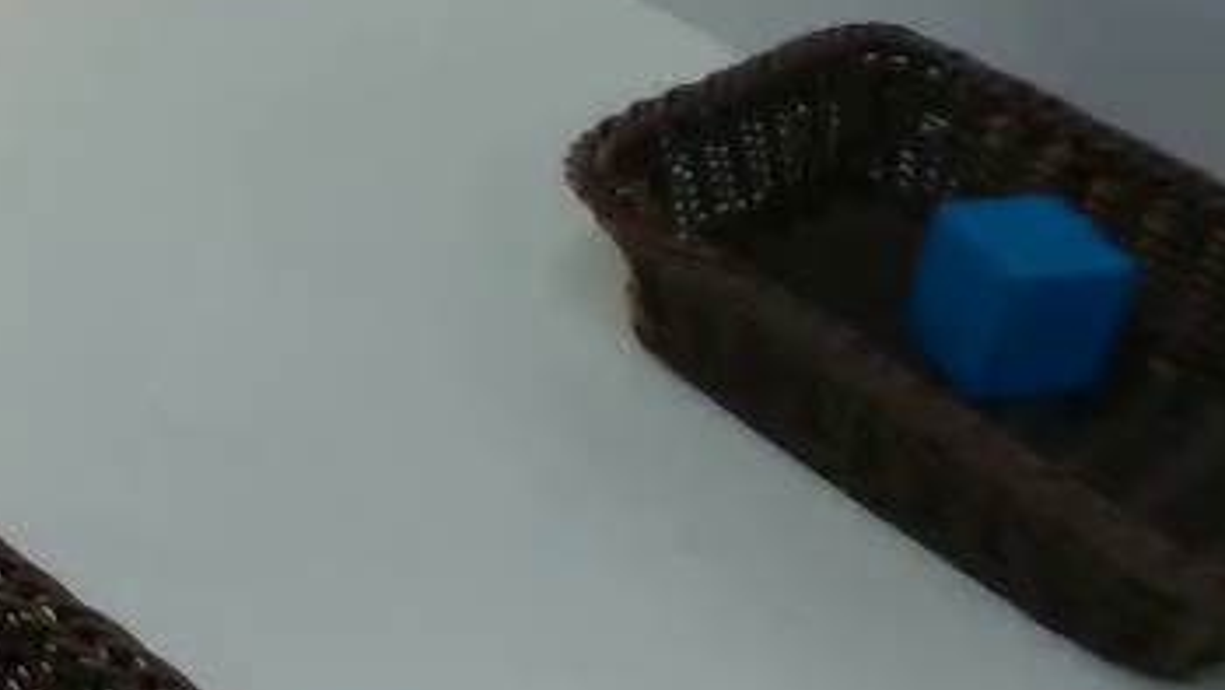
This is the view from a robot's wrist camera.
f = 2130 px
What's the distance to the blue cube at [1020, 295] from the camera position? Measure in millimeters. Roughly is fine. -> Around 703 millimeters.
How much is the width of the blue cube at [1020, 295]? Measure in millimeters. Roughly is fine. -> 70 millimeters or so.
